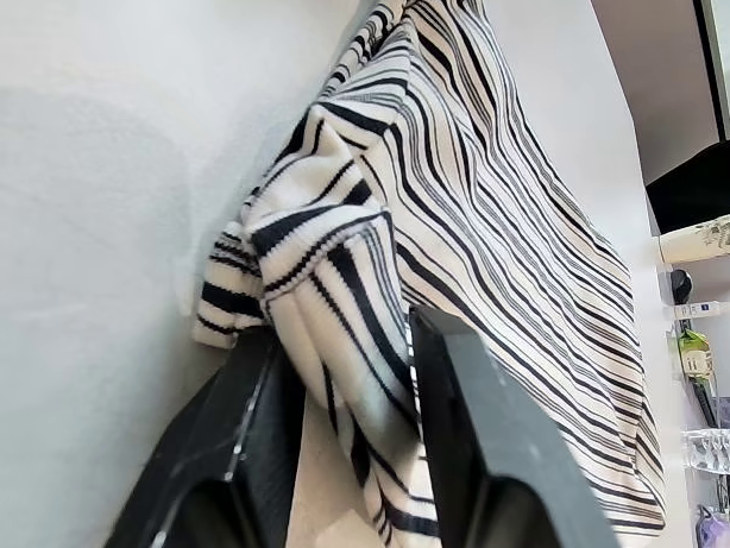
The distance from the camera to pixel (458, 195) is 164 mm.
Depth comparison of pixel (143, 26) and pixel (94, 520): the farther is pixel (143, 26).
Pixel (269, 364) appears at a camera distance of 67 mm.
